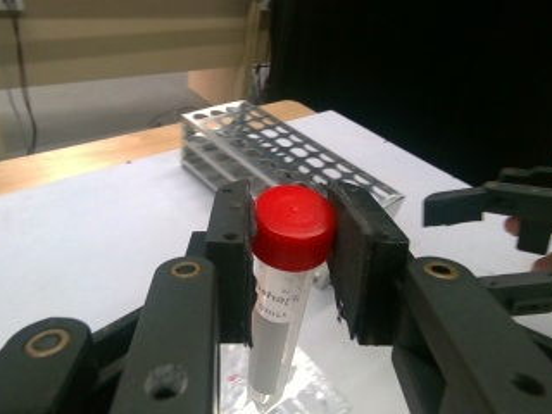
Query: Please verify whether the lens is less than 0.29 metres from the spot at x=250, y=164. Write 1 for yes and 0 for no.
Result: 0
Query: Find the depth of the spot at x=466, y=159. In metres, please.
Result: 1.161 metres
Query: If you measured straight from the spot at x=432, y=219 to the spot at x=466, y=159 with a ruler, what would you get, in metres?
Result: 1.010 metres
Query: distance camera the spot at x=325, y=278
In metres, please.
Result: 0.351 metres
